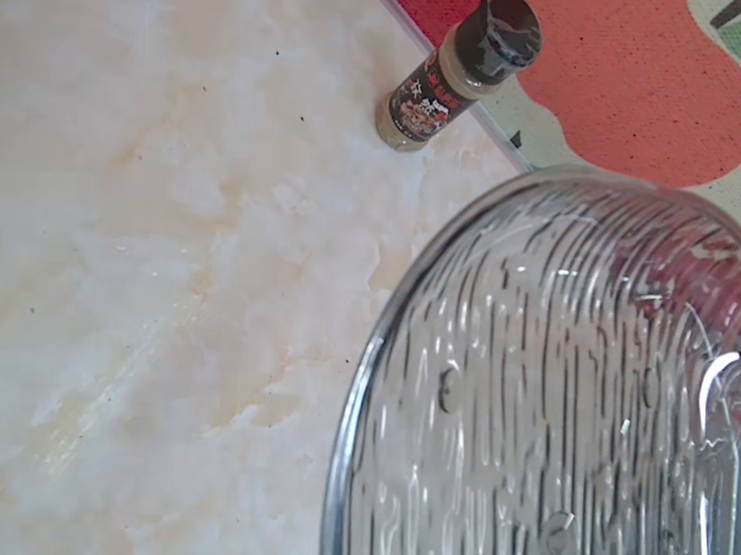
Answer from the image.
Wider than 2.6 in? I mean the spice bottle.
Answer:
No.
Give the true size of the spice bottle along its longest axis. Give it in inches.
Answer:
It comes to about 4.3 in.
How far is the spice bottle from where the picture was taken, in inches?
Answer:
About 12.8 in from the camera.
